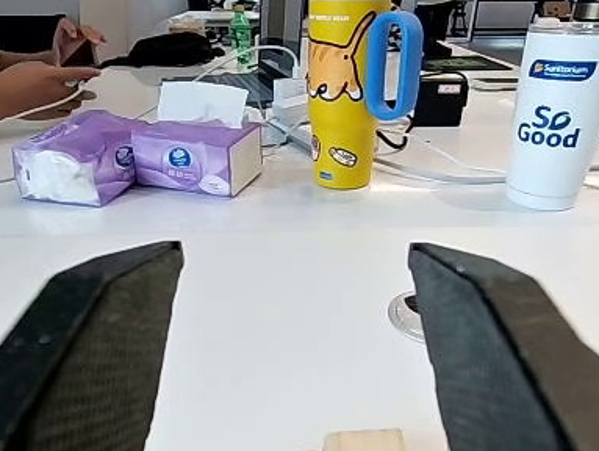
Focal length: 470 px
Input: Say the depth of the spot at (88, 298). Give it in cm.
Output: The depth is 6.6 centimetres.
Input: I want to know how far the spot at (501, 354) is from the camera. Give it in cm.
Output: Depth: 6.2 centimetres.
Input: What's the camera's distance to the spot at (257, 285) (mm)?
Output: Somewhere near 357 millimetres.
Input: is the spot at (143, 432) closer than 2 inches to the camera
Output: No.
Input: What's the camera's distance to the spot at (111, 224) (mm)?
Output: It's roughly 448 millimetres from the lens.
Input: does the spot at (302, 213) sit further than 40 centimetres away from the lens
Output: Yes.
